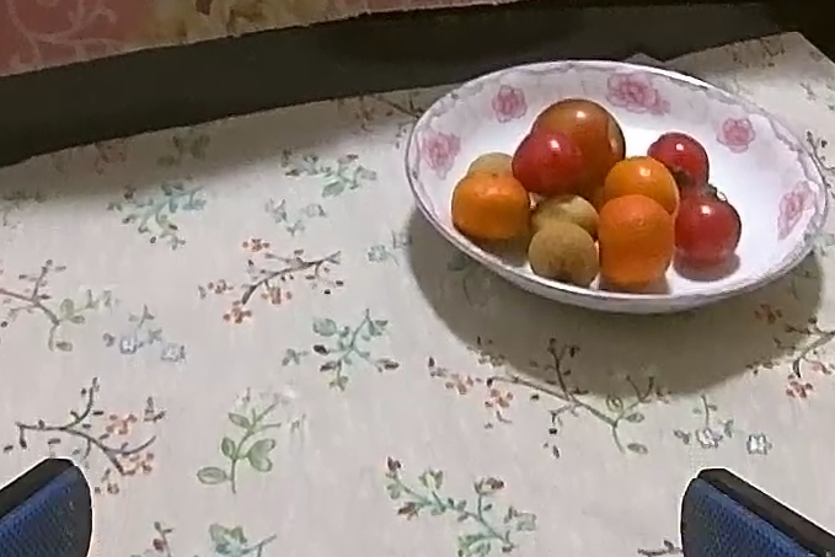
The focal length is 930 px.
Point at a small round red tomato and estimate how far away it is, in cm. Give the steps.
Location: (705, 224)
Endpoints: (707, 191), (707, 267)
Apparent size = 267 - 191 = 76 px
Actual size ≈ 3.1 cm
Distance = focal length × actual size / apparent size = 930 × 3.1 / 76 = 37.9 cm
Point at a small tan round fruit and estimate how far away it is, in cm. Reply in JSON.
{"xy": [562, 251], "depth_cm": 34.0}
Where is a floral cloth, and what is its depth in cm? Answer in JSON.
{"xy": [391, 489], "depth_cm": 29.4}
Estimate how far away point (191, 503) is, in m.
0.287
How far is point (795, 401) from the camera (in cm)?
31.5
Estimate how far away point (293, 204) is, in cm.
41.8
